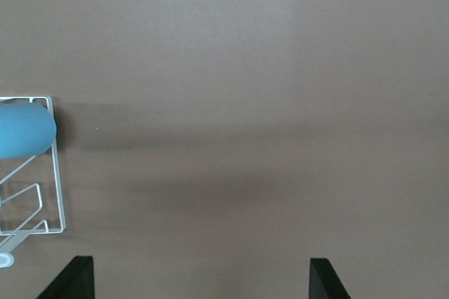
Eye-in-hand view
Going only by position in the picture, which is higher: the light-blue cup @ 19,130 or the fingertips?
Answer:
In the picture, the light-blue cup @ 19,130 appears higher than the fingertips.
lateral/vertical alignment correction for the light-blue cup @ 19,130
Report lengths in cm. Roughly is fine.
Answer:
25 cm to the left and 3 cm up, then it's aligned.
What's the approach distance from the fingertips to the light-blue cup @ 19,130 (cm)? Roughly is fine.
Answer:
30 cm forward.
